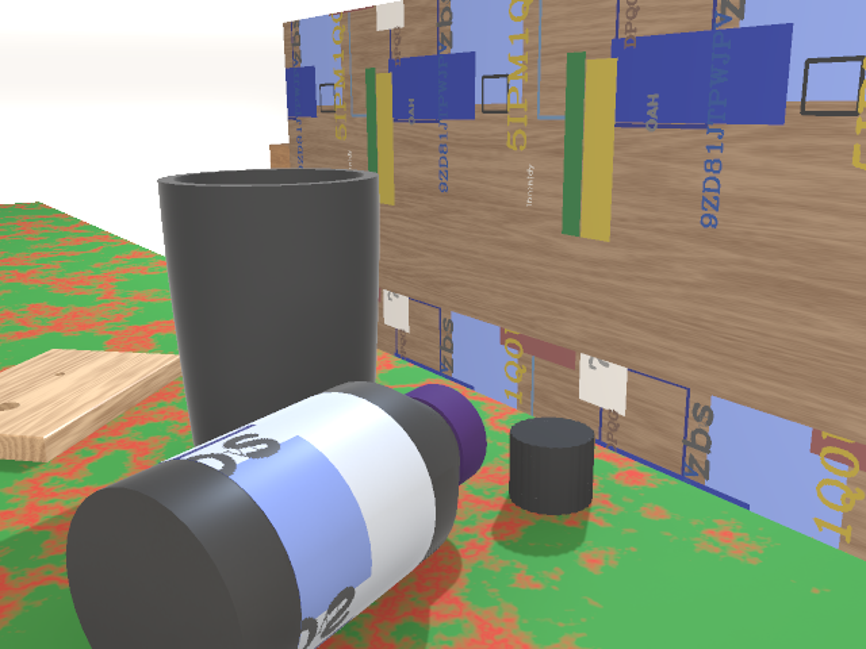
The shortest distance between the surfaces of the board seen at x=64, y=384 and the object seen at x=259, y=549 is 11cm.
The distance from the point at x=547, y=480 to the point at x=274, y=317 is 9cm.
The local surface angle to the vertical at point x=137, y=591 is 0 degrees.
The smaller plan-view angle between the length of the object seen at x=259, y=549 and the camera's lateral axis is 58 degrees.
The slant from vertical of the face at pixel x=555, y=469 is 0 degrees.
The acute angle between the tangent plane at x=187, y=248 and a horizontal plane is 88 degrees.
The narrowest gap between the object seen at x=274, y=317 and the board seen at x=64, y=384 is 5cm.
